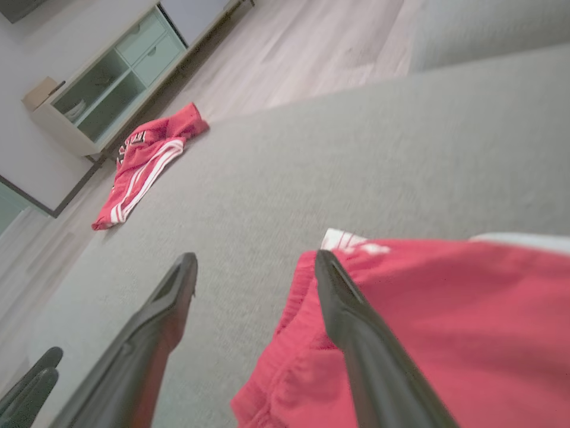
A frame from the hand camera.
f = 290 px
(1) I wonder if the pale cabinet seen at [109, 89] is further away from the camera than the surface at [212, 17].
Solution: no
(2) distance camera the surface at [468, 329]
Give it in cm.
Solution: 12.2 centimetres
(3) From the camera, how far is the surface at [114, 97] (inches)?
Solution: 75.4 inches
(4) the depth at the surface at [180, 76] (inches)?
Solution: 95.5 inches
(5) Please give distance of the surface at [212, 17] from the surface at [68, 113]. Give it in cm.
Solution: 132.5 centimetres
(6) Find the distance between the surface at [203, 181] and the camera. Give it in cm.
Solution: 37.5 centimetres
